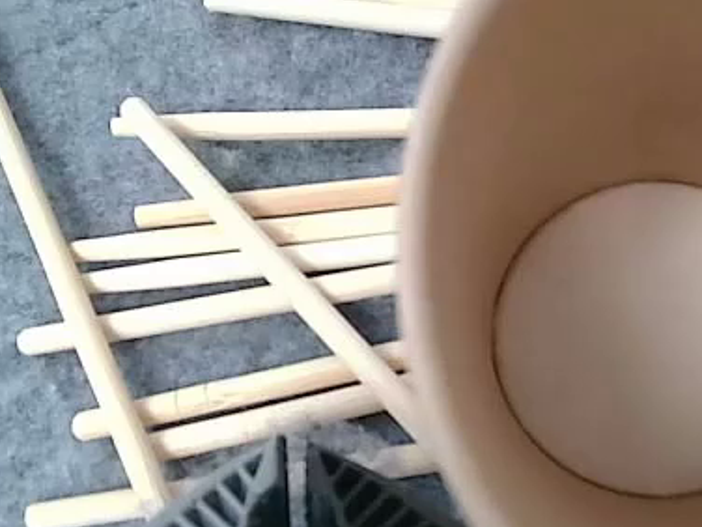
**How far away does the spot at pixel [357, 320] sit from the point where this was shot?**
Estimated at 15.9 centimetres.

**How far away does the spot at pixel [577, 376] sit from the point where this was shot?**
Estimated at 14.4 centimetres.

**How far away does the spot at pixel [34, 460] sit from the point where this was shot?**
Estimated at 15.7 centimetres.

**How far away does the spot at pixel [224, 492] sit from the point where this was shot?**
Estimated at 11.4 centimetres.

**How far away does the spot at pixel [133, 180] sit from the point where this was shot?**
Estimated at 17.4 centimetres.

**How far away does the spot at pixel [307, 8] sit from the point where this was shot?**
Estimated at 17.8 centimetres.

